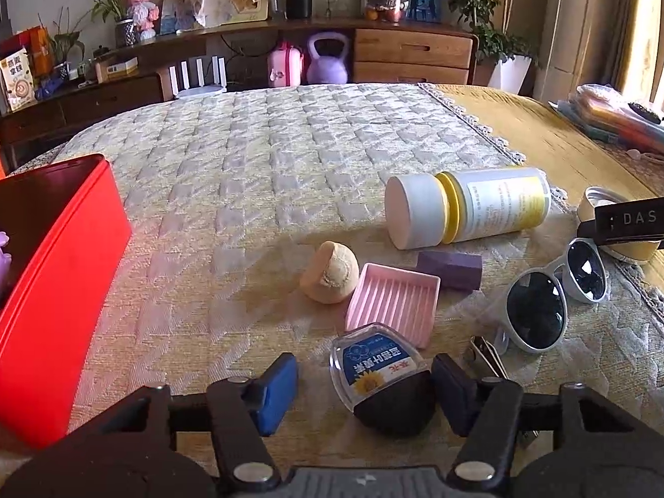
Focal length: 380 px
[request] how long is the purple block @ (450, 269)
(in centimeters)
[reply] From one end to the other, the purple block @ (450, 269) is roughly 3.8 cm.
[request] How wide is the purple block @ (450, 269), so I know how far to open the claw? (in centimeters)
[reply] The purple block @ (450, 269) has a width of 2.1 cm.
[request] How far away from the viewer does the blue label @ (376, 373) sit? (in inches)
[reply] The depth of the blue label @ (376, 373) is 5.9 in.
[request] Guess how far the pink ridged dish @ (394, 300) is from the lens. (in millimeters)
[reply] The pink ridged dish @ (394, 300) is at a depth of 197 mm.
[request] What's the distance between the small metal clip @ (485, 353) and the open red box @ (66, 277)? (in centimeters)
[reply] Between the small metal clip @ (485, 353) and the open red box @ (66, 277), the distance is 21.3 cm.
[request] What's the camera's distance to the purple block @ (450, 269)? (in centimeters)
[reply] Measured from the camera, the purple block @ (450, 269) is 20.2 cm away.
